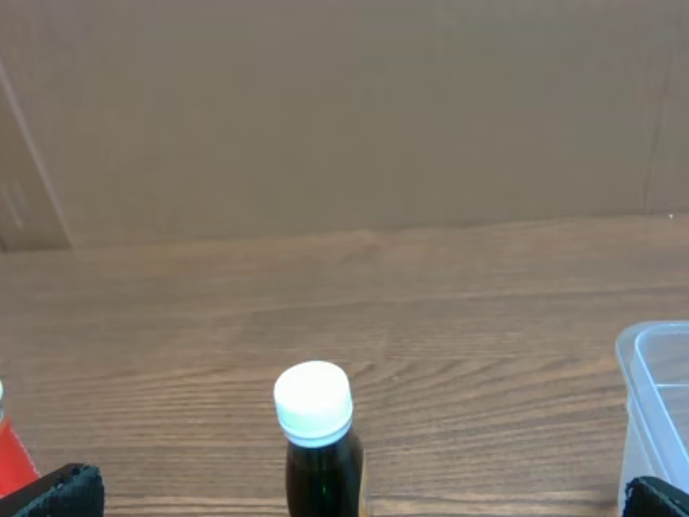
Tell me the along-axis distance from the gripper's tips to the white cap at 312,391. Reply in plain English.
Roughly 0.102 m ahead of the tips.

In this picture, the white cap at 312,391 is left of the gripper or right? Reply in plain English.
I'd say left.

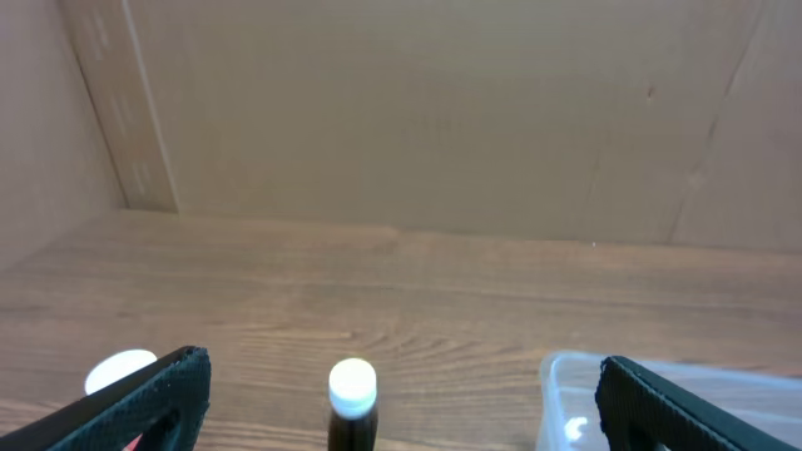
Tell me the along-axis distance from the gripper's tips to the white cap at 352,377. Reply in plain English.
Roughly 0.117 m ahead of the tips.

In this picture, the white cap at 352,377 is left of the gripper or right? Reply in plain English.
I'd say left.

